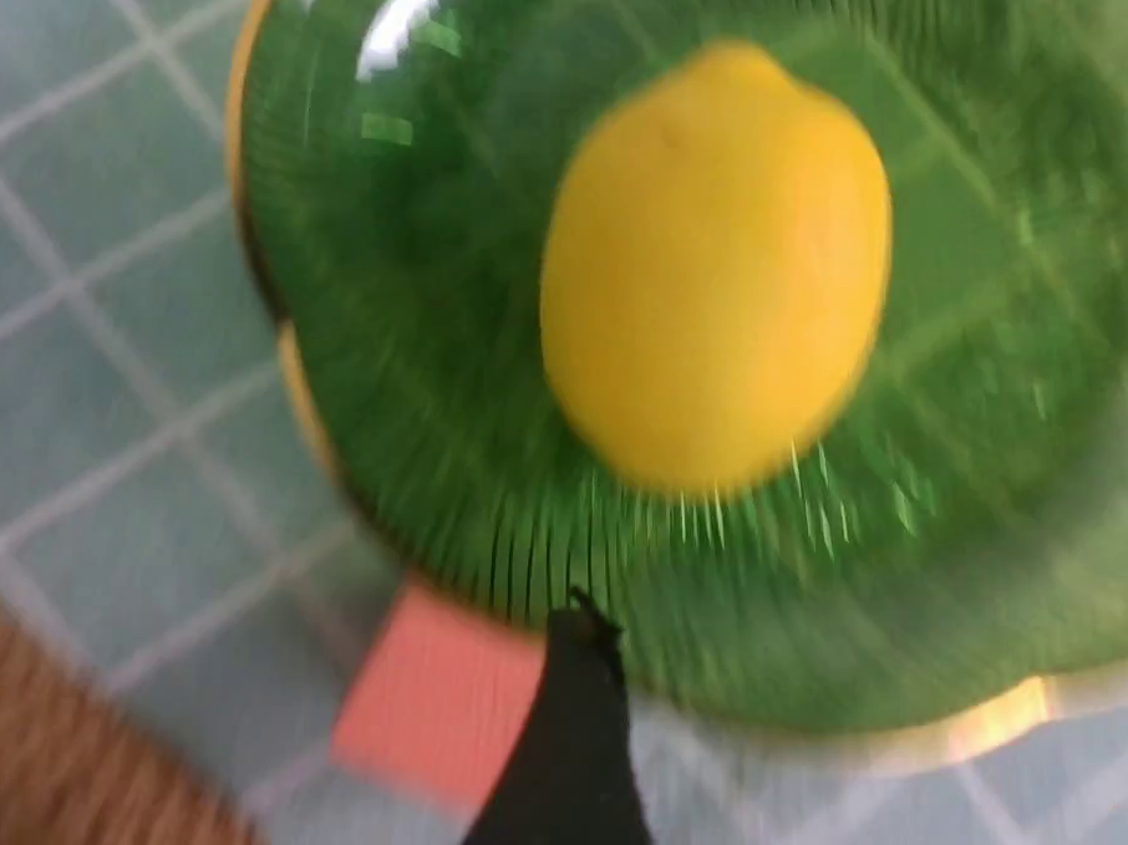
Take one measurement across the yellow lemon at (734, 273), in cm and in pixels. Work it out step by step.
Physical size ≈ 6.2 cm
Edge pixels: (549, 233), (881, 305)
Size in pixels = √((881 − 549)² + (305 − 233)²) = 340 px
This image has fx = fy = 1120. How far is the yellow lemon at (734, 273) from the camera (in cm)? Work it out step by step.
Distance from the camera = focal length × physical size ÷ size in pixels = 1120 × 6.2 ÷ 340 = 20.4 cm
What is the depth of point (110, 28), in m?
0.262
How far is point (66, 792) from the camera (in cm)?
19.6
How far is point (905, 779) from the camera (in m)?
0.264
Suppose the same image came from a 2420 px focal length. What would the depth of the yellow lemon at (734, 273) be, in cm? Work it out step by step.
Distance from the camera = focal length × physical size ÷ size in pixels = 2420 × 6.2 ÷ 340 = 44.1 cm
